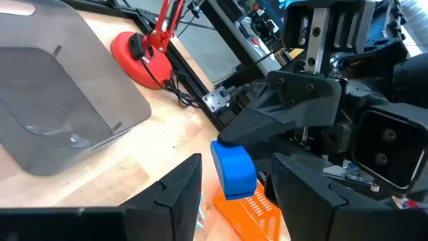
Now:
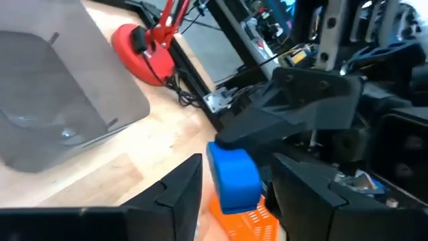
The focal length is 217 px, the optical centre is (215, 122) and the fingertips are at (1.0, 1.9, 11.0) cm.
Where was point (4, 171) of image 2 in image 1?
[21, 175]
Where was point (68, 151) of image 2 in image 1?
[78, 154]
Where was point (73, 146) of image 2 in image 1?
[83, 149]
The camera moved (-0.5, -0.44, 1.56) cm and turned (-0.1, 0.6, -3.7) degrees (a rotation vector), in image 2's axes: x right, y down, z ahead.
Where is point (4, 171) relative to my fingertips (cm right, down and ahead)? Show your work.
Same point in image 1: (21, 175)
Lens distortion: small
Without the rotation = (21, 175) rotated by (0.1, -0.6, 3.7) degrees = (14, 162)
Parallax in x = 14 - 4 = 10 px
Pixels from centre = 14 - 215 = -201 px
Depth = (focal length * move right - pixels from centre * move ahead) / parallax = (217 * (-0.5) - (-201) * 1.56) / 10 = (-108.5 - (-313.56)) / 10 = 205.06 / 10 = 20.5 cm
Right of the camera ≈ -20.2 cm
Down from the camera ≈ 4.6 cm
From the fingertips = (right, down, depth) - fingertips = (-20.2, 4.6, 20.5) - (1.0, 1.9, 11.0) = (-21.2, 2.7, 9.5) cm
Is that point where the fingertips would close? no
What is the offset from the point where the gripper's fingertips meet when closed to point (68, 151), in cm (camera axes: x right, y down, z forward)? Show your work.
Same point in image 1: (78, 154)
Lens distortion: small
Without the rotation = (78, 154) rotated by (0.1, -0.6, 3.7) degrees = (73, 145)
Parallax in y = 145 - 151 = -6 px, too small to triangulate
Depth by eye ≈ 20.2 cm
Right of the camera ≈ -13.9 cm
Down from the camera ≈ 2.7 cm
From the fingertips = (right, down, depth) - fingertips = (-13.9, 2.7, 20.2) - (1.0, 1.9, 11.0) = (-14.9, 0.8, 9.2) cm
Is that point where the fingertips would close? no
